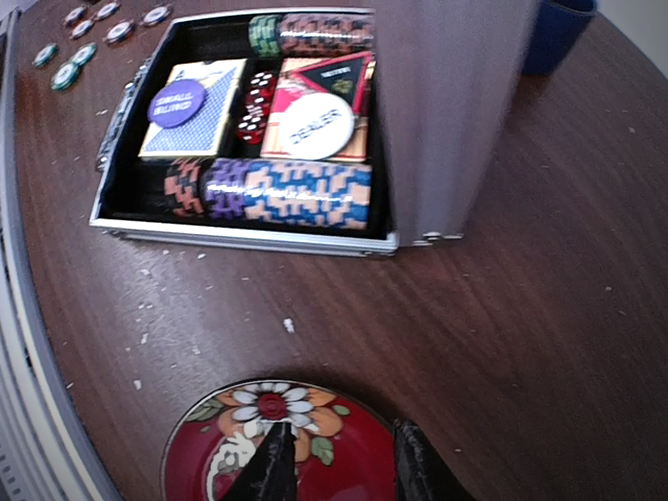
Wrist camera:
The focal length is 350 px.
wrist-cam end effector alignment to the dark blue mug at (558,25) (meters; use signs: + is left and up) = -0.167, +0.164
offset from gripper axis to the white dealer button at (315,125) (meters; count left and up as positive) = +0.017, +0.072
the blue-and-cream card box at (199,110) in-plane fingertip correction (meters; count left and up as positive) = +0.103, +0.086
